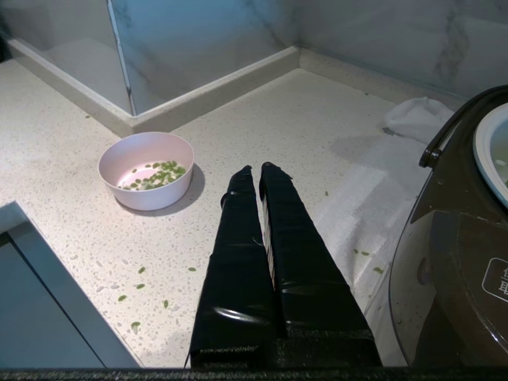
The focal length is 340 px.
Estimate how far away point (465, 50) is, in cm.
51.3
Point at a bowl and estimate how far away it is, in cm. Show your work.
Pixel: (147, 169)
Edge pixels: (100, 175), (192, 167)
Size in the image = √((192 − 100)² + (175 − 167)²) = 92 px
Actual size ≈ 11.6 cm
Depth = focal length × actual size / size in the image = 340 × 11.6 / 92 = 42.9 cm
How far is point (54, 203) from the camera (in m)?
0.430
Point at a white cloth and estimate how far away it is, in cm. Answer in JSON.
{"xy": [416, 117], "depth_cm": 50.8}
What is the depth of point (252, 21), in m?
0.581
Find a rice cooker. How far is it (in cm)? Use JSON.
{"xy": [487, 275], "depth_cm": 13.1}
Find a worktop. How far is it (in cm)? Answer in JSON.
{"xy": [70, 158], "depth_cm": 49.6}
